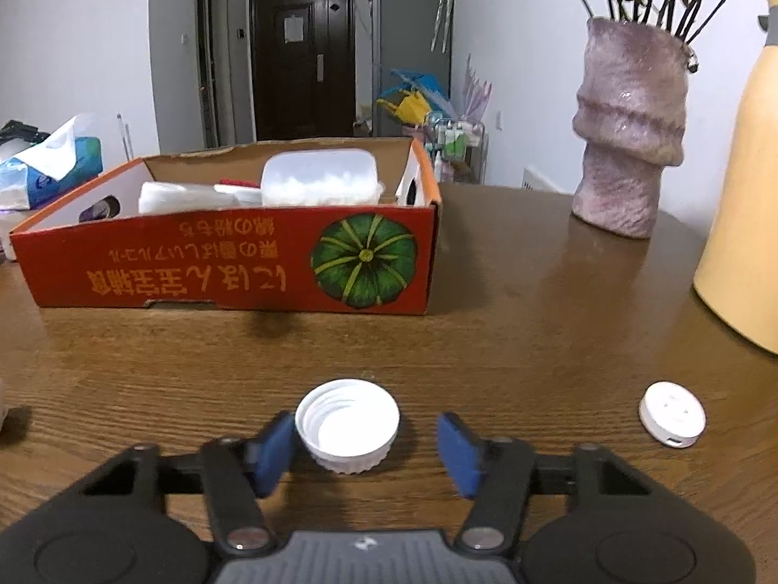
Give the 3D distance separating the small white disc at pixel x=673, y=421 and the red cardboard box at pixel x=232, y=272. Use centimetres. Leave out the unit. 26.0
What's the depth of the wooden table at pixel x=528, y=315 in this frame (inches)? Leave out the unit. 9.7
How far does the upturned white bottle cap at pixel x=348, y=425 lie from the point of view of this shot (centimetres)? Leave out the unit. 15.8
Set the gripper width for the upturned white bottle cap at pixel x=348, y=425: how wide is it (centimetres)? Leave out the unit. 4.2
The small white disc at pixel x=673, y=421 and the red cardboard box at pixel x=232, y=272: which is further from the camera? red cardboard box
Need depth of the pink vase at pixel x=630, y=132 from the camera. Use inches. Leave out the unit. 11.9
